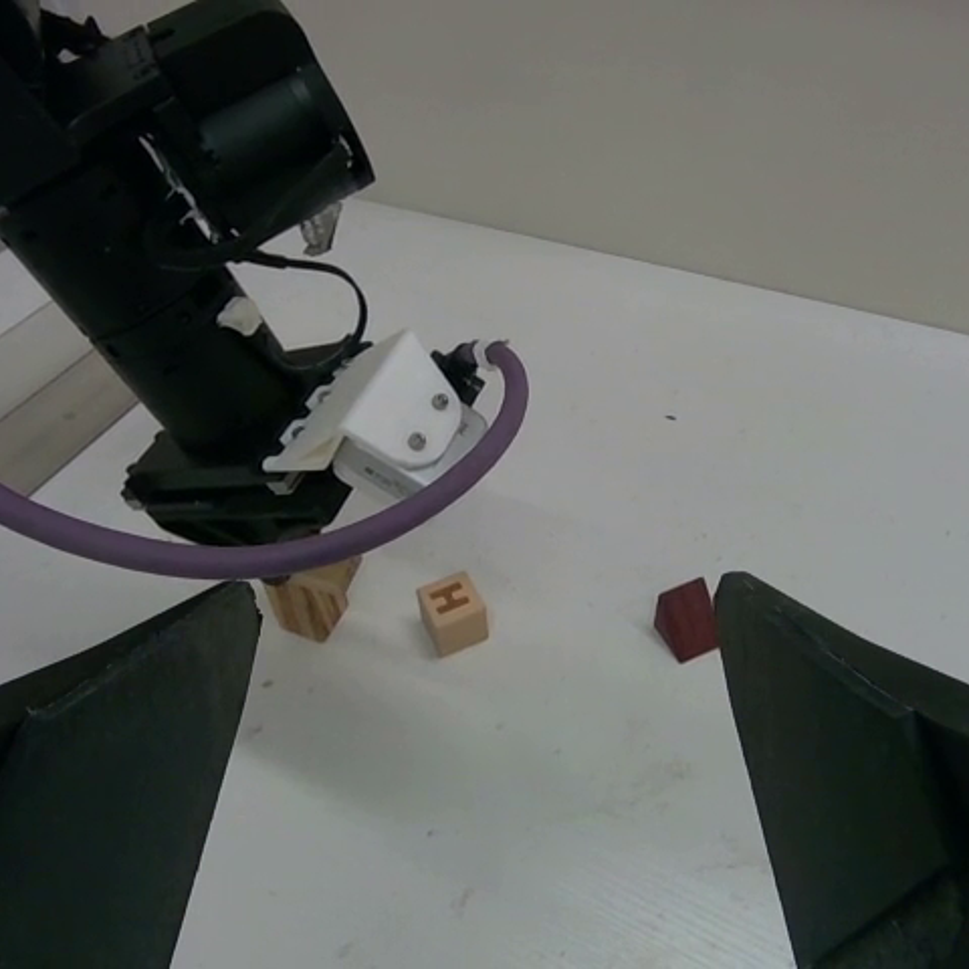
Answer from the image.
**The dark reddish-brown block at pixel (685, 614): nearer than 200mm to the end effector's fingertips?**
No

